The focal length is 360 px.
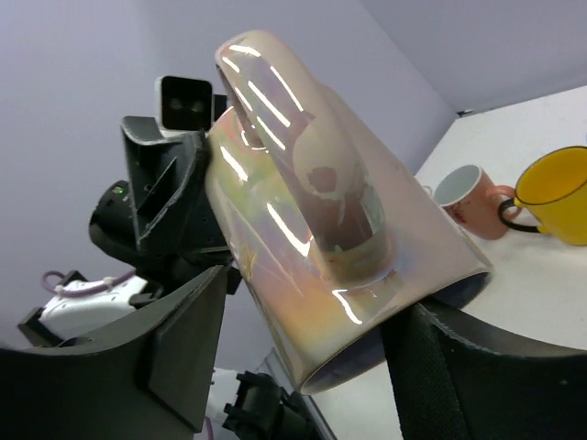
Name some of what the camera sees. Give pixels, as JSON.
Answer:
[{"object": "yellow mug", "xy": [555, 196]}]

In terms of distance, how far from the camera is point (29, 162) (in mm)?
671

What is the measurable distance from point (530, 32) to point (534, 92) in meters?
0.137

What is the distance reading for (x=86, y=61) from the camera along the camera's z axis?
2.238ft

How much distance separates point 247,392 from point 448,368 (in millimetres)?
507

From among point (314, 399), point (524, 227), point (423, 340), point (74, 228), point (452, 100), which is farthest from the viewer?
point (452, 100)

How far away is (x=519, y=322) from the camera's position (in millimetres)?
422

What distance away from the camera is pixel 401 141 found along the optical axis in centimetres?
89.8

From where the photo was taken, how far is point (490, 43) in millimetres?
695

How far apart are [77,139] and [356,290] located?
0.759 m

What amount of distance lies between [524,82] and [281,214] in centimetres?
79.8

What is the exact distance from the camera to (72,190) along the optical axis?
69.6 cm

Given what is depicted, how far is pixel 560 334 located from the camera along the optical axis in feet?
1.235

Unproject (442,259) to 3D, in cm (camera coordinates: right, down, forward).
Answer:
(4.4, 1.1, 11.1)

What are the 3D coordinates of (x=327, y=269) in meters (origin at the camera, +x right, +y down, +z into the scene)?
(0.008, 0.014, 0.111)

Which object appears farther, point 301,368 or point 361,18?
point 361,18

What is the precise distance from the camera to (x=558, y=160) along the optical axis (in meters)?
0.432

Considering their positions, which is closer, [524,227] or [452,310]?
[452,310]
